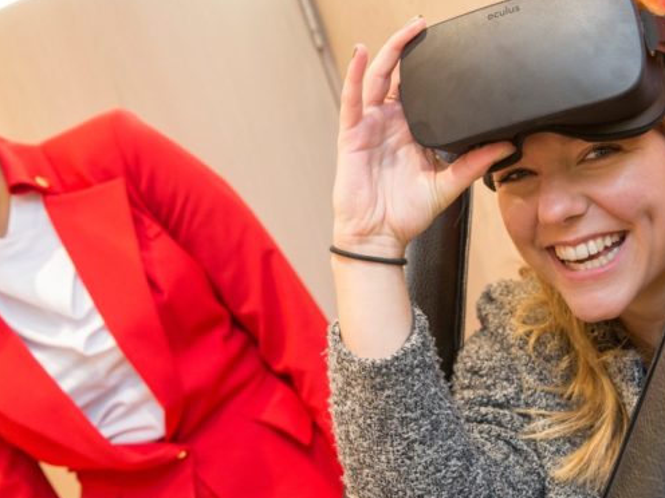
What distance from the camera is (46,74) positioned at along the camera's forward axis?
7.01ft

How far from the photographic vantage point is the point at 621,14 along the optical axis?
74 cm

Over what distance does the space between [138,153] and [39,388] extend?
0.34m

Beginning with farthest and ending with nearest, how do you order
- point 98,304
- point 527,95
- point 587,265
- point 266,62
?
point 266,62
point 98,304
point 587,265
point 527,95

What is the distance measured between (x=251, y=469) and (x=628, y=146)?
822 mm

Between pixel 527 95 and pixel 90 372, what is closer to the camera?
pixel 527 95

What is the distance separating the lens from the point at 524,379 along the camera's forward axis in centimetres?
108

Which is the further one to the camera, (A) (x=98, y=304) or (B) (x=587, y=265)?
(A) (x=98, y=304)

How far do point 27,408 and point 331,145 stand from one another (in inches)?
36.8

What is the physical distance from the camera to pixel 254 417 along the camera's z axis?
5.10 feet

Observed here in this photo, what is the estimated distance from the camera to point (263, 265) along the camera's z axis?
4.98 feet

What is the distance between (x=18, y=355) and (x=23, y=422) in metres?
0.09

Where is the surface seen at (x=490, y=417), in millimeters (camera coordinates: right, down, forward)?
(151, 161, 1072)

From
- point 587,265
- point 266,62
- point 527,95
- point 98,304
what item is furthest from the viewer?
point 266,62

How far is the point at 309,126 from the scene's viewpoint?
220 centimetres

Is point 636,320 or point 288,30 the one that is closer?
point 636,320

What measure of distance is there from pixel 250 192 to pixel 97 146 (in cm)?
63

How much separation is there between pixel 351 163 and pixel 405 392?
200 mm

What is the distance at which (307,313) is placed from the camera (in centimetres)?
153

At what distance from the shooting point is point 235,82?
84.2 inches

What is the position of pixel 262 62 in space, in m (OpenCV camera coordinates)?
(-0.13, -0.35, 2.14)

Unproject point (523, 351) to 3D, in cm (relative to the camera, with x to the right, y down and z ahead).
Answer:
(19, 10, 110)

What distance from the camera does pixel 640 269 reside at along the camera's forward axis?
0.94m
